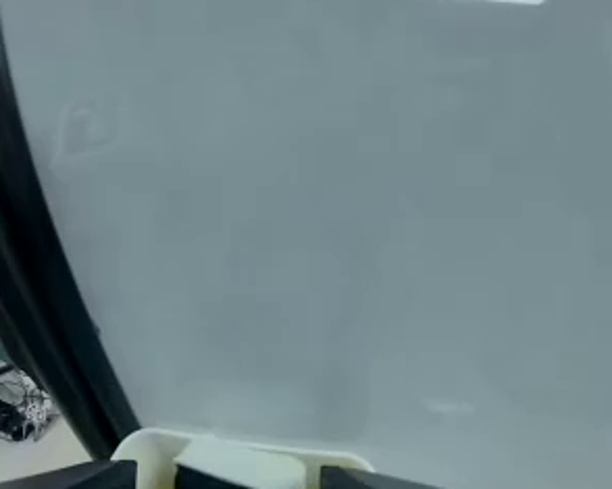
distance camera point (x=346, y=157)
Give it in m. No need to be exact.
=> The camera is 0.08 meters from point (x=346, y=157).
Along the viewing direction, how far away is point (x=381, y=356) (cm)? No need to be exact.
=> Approximately 10 centimeters.
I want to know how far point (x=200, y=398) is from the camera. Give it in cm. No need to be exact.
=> Close to 11 centimeters.
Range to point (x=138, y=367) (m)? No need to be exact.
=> 0.11 meters.
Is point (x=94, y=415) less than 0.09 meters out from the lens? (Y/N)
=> N
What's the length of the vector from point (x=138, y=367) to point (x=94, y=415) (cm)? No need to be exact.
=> approx 5 centimeters
